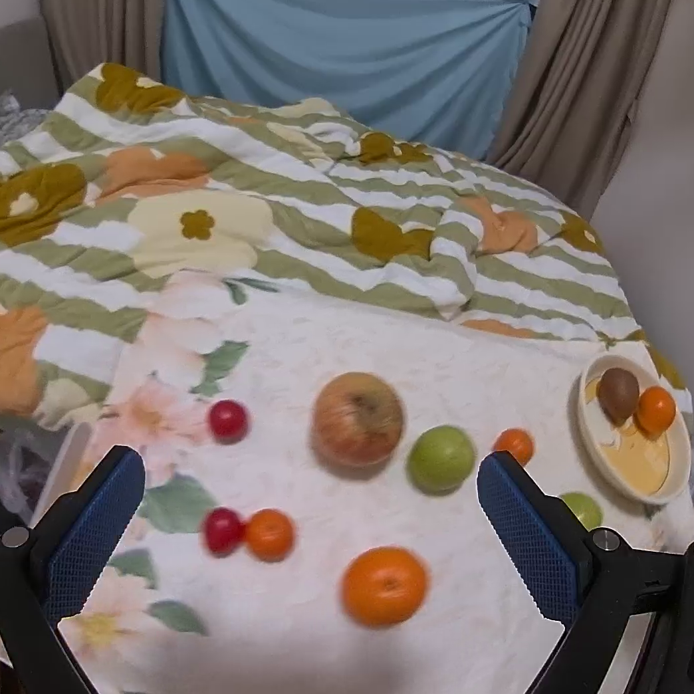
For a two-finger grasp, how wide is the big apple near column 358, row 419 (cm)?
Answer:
6.9 centimetres
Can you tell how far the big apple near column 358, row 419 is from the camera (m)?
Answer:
0.279 metres
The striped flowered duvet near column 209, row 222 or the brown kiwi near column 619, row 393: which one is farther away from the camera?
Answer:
the striped flowered duvet
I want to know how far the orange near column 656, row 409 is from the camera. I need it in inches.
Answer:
13.7 inches
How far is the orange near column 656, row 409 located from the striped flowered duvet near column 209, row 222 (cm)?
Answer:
77.1 centimetres
